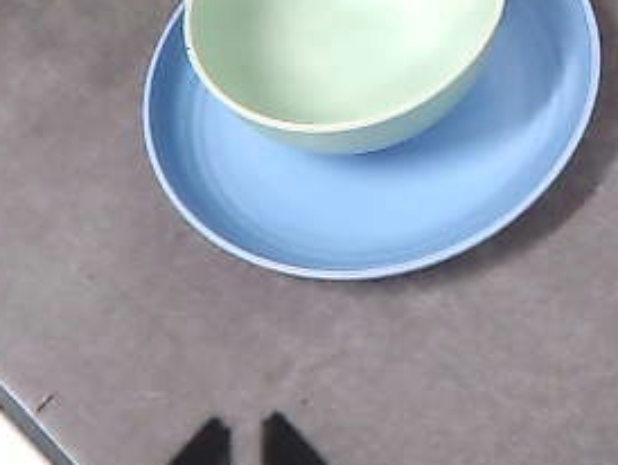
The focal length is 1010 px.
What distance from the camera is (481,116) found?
43.6 cm

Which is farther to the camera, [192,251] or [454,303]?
[192,251]

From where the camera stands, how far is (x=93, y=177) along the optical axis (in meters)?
0.480

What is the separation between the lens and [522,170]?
423 mm

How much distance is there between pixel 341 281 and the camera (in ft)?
1.404

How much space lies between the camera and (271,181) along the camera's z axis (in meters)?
0.449

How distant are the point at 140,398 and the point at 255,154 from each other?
0.119 meters

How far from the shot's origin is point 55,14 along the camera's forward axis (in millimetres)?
531

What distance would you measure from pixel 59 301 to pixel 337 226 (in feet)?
0.430

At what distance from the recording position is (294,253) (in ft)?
1.391

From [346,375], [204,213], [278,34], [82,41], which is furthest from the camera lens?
[82,41]

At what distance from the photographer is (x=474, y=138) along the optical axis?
43.4 cm

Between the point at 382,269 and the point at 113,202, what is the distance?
14.0 centimetres

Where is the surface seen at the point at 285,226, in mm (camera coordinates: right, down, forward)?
(-10, -2, 436)

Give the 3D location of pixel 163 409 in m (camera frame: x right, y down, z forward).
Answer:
(-0.060, 0.073, 0.419)

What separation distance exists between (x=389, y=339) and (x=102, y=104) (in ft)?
0.631

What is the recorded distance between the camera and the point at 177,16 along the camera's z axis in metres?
0.481

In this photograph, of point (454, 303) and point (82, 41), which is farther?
point (82, 41)

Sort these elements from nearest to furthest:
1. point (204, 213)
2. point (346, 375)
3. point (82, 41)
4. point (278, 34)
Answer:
point (346, 375) → point (204, 213) → point (278, 34) → point (82, 41)

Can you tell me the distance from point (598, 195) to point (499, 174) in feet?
0.129

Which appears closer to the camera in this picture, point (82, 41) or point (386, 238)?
point (386, 238)

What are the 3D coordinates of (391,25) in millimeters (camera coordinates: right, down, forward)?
(38, -95, 466)

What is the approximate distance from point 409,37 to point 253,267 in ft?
0.415
